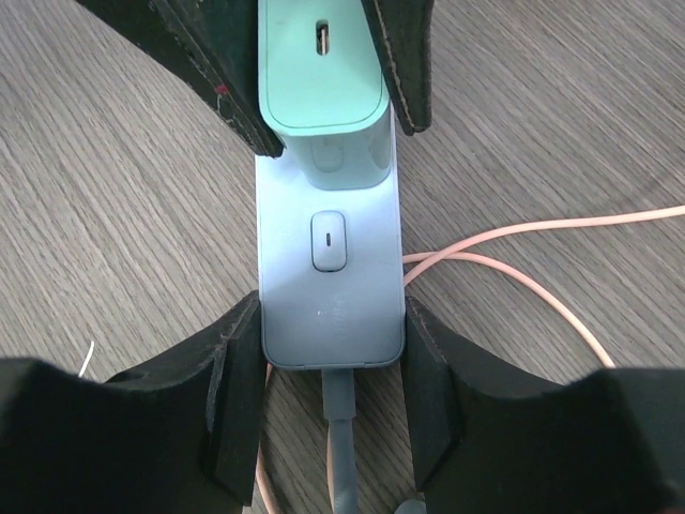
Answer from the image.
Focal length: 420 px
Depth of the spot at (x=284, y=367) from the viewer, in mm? 127
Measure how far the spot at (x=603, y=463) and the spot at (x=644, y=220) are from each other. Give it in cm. 15.6
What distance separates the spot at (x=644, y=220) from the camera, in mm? 159
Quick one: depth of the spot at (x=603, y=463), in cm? 3.7
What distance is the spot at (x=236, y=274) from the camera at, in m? 0.160
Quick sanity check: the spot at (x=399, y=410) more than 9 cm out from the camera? Yes
